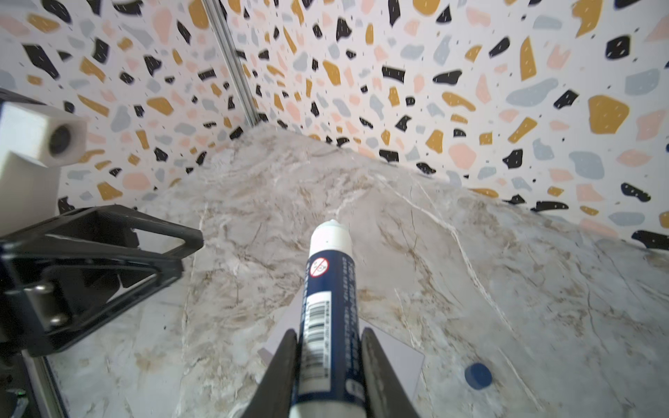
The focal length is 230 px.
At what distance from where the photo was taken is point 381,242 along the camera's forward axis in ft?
1.54

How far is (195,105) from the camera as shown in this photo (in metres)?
0.72

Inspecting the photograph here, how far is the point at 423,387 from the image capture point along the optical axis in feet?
1.04

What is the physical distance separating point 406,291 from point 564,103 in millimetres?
377

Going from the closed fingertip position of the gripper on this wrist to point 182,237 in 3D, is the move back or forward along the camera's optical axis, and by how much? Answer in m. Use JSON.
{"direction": "forward", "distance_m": 0.109}

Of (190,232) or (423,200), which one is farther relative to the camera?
(423,200)

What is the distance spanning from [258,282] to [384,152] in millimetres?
439

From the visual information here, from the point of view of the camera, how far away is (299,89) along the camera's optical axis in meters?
0.68

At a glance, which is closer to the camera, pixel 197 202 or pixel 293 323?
pixel 293 323

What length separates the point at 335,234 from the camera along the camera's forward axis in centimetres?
12.5

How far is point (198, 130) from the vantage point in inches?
29.33

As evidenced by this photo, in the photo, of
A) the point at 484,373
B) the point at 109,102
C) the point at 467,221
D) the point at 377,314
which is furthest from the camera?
the point at 109,102

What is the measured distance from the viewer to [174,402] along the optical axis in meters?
0.34

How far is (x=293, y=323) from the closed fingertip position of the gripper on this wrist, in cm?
32.7

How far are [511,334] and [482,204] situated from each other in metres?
0.24

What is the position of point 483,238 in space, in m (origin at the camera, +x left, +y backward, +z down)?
(-0.295, -0.448, 0.056)

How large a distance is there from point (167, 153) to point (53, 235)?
25.71 inches

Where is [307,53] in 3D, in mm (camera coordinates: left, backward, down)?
(56, -592, -362)

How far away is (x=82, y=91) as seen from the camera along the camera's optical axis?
1.715 ft

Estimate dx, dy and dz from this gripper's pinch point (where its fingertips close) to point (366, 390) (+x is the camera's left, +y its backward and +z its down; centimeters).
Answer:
(-1.2, 2.5, 0.0)

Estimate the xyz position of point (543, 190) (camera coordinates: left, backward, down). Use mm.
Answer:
(-423, -462, -30)

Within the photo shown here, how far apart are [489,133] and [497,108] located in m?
0.05

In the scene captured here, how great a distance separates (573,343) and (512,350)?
8.4 centimetres

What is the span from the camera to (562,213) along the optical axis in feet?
1.53

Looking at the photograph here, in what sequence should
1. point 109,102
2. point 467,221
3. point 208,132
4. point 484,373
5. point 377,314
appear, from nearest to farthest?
point 484,373 → point 377,314 → point 467,221 → point 109,102 → point 208,132

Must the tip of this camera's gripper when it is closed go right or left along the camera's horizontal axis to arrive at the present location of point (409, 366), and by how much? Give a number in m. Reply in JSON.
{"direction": "right", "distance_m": 0.115}

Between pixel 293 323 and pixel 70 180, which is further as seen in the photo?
pixel 70 180
